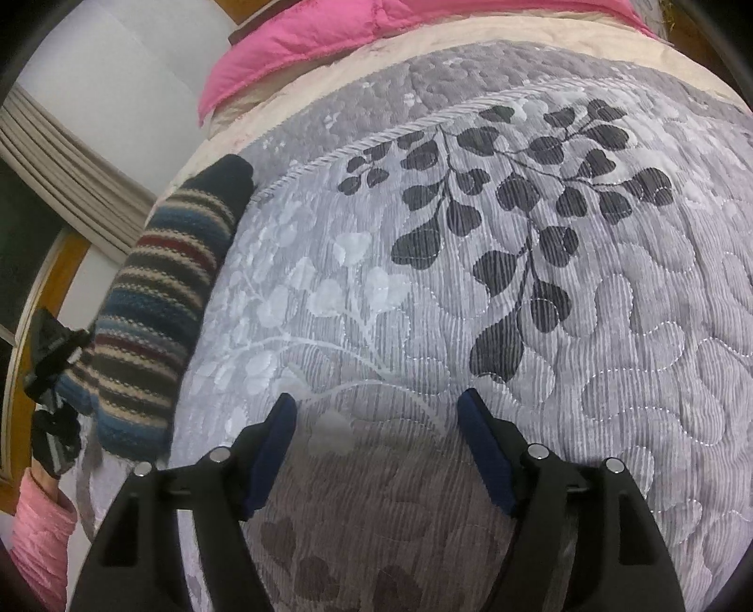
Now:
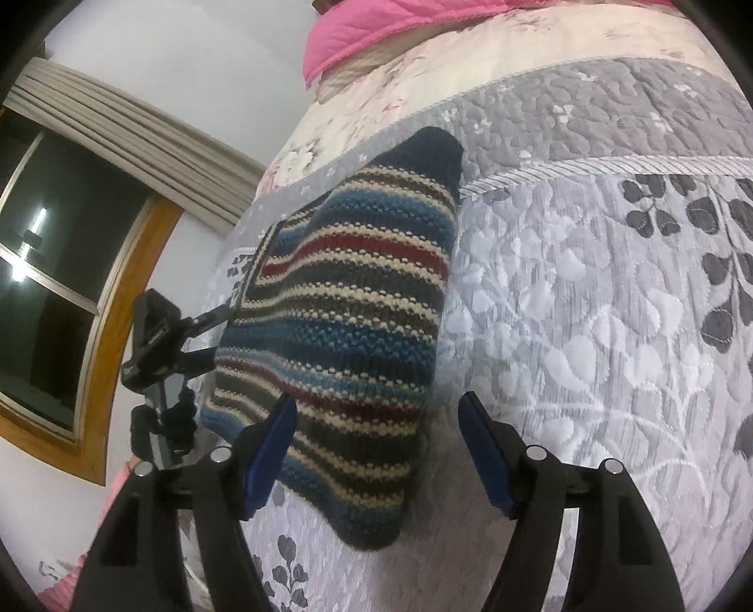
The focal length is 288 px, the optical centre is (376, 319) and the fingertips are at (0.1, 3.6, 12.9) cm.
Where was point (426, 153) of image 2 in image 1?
[214, 175]
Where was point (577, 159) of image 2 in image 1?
[325, 154]
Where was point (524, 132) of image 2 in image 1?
[300, 145]
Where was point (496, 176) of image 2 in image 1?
[271, 185]
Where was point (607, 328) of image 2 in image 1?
[300, 275]
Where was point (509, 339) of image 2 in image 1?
[243, 302]
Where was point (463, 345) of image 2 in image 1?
[220, 313]
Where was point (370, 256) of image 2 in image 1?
[150, 248]
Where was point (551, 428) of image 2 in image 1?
[256, 361]
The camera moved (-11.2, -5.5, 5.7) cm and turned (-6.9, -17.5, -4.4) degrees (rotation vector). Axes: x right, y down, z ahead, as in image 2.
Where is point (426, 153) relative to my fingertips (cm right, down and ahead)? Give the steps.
Same point in image 1: (214, 175)
Lens distortion: too large to triangulate
Estimated depth ≈ 17.4 cm
Right of the camera ≈ 3.5 cm
Down from the camera ≈ -11.6 cm
From the fingertips = (right, down, depth) − fingertips = (3.5, -11.6, 17.4) − (0.1, 3.6, 12.9) = (3.4, -15.2, 4.5) cm
Between the fingers? no
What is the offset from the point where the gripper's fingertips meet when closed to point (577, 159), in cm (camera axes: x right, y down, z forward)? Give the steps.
Same point in image 1: (325, 154)
Lens distortion: too large to triangulate
Estimated depth ≈ 14.4 cm
Right of the camera ≈ 14.4 cm
Down from the camera ≈ -11.4 cm
From the fingertips = (right, down, depth) − fingertips = (14.4, -11.4, 14.4) − (0.1, 3.6, 12.9) = (14.3, -15.0, 1.5) cm
Between the fingers? no
